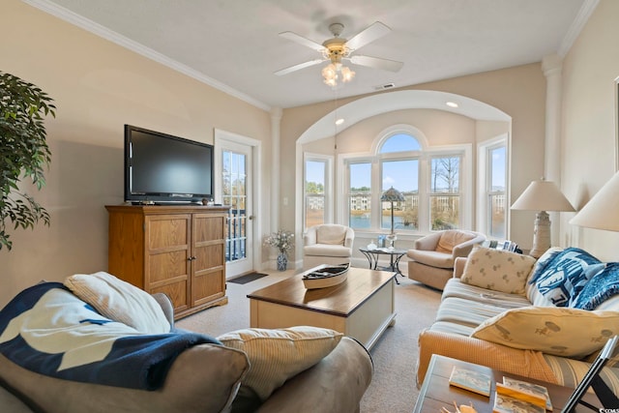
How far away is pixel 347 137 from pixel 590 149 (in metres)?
3.81

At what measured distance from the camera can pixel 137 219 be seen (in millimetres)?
2654

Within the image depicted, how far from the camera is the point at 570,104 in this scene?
3.05 metres

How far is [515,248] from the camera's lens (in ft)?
10.3

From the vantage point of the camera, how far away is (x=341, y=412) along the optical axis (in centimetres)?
82

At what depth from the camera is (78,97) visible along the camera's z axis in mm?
2742

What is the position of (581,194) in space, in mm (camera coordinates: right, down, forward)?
(2474, -105, 2725)

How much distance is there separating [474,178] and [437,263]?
5.81ft

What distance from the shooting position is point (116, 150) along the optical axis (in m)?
3.06

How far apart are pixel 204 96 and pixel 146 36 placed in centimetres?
107

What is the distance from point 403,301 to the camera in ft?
11.9

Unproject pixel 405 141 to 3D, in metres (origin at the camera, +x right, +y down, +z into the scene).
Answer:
(1.73, -1.17, 5.40)

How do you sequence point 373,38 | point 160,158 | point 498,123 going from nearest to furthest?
point 373,38
point 160,158
point 498,123

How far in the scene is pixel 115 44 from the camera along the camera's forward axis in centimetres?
302

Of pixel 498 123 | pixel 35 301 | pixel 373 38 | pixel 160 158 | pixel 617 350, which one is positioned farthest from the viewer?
pixel 498 123

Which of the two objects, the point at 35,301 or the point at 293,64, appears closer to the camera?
the point at 35,301

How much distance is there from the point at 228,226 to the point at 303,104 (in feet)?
7.87

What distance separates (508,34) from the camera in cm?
297

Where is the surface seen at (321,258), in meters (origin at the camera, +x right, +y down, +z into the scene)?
(0.19, 0.84, 4.81)

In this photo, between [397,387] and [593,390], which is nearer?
[593,390]

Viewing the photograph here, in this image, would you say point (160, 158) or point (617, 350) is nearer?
point (617, 350)

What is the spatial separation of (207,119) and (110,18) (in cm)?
151

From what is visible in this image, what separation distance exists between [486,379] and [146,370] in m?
1.09
